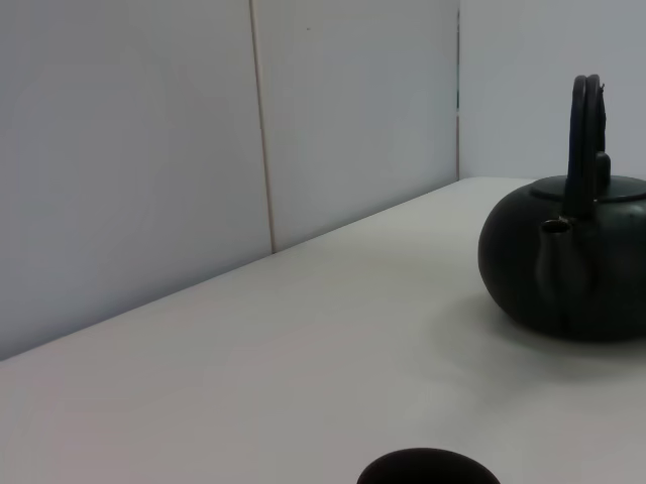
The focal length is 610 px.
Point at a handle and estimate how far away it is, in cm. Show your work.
Pixel: (586, 120)
Edge pixels: (583, 218), (596, 75)
Apparent size = √((596 − 583)² + (218 − 75)²) = 144 px
Actual size ≈ 8.5 cm
Distance = focal length × actual size ÷ apparent size = 610 × 8.5 ÷ 144 = 36.0 cm
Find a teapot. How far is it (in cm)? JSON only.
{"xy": [561, 247], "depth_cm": 30.4}
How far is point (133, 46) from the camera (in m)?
0.466
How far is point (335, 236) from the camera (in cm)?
65.7
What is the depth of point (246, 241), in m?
0.585
